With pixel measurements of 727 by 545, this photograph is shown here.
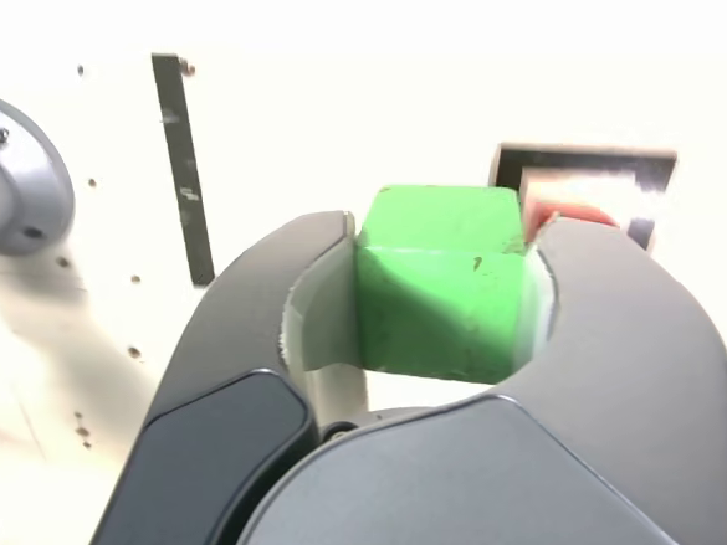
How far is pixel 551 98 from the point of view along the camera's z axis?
24.9 cm

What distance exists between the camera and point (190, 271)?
32.4 centimetres

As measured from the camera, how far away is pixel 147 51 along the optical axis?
0.256 m

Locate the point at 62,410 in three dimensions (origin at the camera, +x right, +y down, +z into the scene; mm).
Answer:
(-256, 117, 409)

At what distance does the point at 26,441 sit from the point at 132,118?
13.27 inches

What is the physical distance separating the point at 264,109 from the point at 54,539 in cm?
52.4

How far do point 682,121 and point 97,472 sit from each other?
0.527m

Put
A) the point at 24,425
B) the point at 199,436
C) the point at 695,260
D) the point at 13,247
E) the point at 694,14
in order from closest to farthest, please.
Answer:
the point at 199,436 < the point at 694,14 < the point at 695,260 < the point at 13,247 < the point at 24,425

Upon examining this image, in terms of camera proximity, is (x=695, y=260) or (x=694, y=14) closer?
(x=694, y=14)

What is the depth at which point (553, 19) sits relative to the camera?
231 millimetres

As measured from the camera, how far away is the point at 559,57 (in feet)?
0.784

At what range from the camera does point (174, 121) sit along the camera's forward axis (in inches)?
10.77

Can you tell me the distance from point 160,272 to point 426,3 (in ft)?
0.766

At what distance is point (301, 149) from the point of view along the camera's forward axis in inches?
10.82

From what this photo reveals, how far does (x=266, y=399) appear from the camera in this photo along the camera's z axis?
0.071 meters

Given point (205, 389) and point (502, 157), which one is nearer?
point (205, 389)

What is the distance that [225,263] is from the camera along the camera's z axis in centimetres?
31.8

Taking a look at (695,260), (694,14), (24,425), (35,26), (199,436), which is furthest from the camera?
(24,425)

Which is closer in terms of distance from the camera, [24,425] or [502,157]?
[502,157]

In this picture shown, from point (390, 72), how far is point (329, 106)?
0.121ft

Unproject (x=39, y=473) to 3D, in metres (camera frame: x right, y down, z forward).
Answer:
(-0.308, 0.191, 0.457)

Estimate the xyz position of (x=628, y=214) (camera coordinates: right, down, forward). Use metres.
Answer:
(0.151, -0.033, 0.275)

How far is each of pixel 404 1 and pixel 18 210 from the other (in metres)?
0.256
